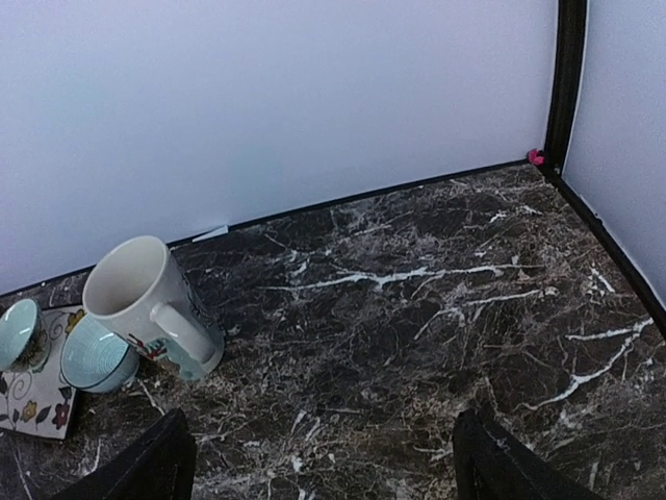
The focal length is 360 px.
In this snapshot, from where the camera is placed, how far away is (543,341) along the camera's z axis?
11.44 inches

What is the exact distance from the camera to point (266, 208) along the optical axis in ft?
1.71

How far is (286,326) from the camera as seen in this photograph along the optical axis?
371 mm

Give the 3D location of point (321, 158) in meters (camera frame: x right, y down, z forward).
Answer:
(-0.003, -0.125, 0.475)

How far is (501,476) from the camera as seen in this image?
0.216 ft

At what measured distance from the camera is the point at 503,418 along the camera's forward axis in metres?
0.26

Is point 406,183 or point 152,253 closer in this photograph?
point 152,253

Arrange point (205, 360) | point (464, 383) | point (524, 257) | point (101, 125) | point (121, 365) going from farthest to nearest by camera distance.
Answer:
1. point (101, 125)
2. point (524, 257)
3. point (121, 365)
4. point (464, 383)
5. point (205, 360)

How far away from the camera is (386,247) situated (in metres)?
0.42

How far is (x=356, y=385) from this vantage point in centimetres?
30.9

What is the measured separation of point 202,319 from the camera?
0.32 metres

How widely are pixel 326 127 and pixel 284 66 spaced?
0.324ft

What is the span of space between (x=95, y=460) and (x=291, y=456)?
22.9 cm

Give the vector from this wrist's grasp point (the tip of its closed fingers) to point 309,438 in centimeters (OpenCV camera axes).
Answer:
(-1.2, 11.2, 19.0)

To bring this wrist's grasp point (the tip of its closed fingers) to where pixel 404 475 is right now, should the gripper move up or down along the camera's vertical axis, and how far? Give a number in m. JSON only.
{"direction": "down", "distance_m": 0.129}

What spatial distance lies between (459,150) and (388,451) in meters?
0.41

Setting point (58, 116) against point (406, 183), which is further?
point (406, 183)

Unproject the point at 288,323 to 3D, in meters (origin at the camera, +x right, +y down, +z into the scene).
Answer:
(-0.037, 0.077, 0.373)

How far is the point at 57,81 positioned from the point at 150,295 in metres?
0.33

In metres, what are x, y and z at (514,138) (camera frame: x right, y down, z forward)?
(0.296, -0.174, 0.478)

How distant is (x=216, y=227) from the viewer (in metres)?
0.53

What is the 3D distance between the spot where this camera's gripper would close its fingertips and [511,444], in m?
0.05

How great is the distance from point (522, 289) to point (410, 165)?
0.804 feet

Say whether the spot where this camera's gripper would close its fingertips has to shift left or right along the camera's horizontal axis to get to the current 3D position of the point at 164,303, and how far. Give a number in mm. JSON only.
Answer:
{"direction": "left", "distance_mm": 127}

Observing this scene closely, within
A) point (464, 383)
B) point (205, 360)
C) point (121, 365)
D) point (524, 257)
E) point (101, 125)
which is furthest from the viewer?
point (101, 125)

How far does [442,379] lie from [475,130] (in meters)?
0.35
